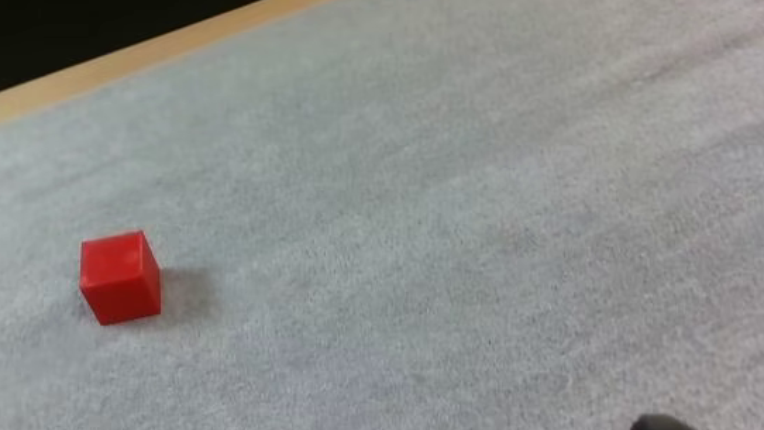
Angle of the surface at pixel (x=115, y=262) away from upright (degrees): 88
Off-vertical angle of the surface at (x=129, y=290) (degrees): 3
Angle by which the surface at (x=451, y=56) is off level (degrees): 0
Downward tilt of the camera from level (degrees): 49
